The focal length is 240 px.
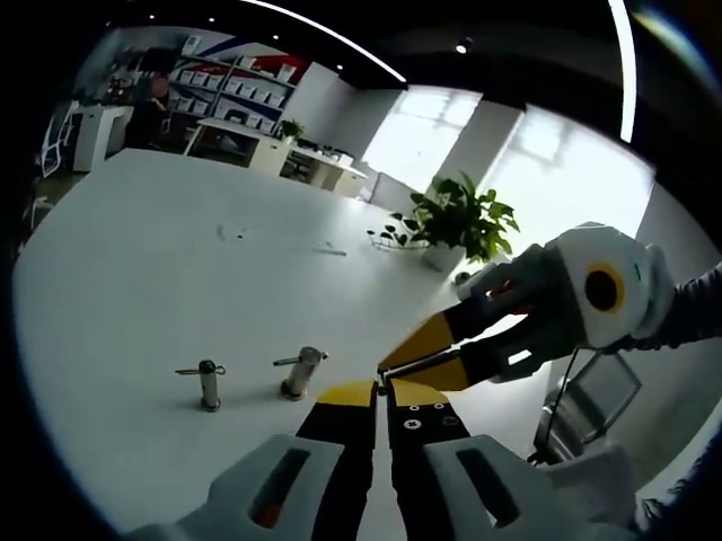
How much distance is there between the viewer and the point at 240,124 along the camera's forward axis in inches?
135.38

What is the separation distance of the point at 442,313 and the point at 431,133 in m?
3.731

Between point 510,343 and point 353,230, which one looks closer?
point 510,343

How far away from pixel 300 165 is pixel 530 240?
12.418ft

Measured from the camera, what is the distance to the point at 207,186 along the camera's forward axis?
1.622 ft

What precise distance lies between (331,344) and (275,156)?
2.796 metres

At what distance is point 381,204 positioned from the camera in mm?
1708

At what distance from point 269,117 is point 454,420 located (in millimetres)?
5379

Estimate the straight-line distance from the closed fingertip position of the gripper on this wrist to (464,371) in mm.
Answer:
48

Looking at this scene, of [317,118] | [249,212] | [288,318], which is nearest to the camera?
[288,318]

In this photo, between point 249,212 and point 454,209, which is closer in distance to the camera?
point 249,212

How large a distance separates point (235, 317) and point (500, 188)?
279.1 centimetres

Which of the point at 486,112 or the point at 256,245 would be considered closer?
the point at 256,245

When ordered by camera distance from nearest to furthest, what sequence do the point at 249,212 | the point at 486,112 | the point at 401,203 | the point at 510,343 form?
1. the point at 510,343
2. the point at 249,212
3. the point at 401,203
4. the point at 486,112

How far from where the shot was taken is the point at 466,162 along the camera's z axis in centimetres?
252.5

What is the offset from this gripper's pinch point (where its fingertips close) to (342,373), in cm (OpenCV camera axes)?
(-4.5, 6.0, 15.6)

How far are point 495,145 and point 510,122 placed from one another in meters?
0.418

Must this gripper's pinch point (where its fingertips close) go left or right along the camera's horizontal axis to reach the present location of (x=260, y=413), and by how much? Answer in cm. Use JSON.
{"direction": "left", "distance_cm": 11.1}

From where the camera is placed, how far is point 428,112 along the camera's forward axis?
3.134 meters

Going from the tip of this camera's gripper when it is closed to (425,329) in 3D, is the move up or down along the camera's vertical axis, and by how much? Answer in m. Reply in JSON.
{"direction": "up", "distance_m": 0.028}

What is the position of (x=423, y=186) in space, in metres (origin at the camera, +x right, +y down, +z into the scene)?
(0.651, -1.242, 3.126)

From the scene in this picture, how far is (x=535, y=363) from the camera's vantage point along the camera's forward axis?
123 millimetres

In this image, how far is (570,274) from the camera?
10.4 centimetres

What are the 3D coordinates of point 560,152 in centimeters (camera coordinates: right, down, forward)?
(202.3, -136.0, 179.4)

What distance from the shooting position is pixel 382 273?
59.1 centimetres

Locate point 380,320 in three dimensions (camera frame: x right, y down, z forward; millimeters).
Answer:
(7, 78, 410)

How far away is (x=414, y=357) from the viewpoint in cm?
12.8
